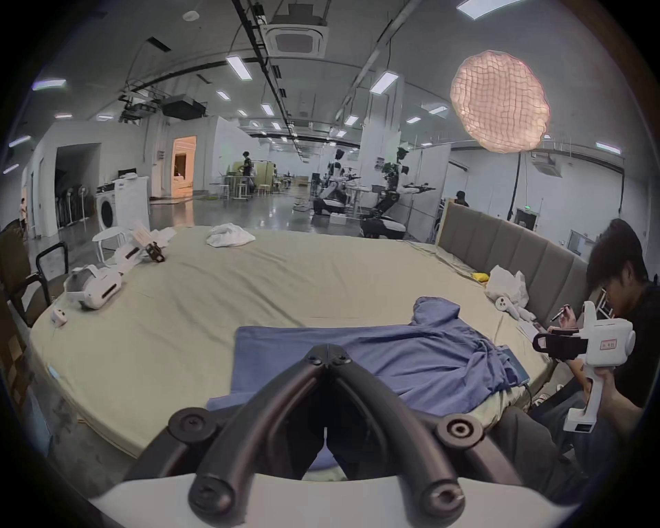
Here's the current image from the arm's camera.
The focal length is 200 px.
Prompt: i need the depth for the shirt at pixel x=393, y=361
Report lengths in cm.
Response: roughly 36.2 cm

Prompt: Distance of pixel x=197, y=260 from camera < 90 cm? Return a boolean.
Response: true

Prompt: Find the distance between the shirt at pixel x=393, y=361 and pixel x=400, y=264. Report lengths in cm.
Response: roughly 60.9 cm

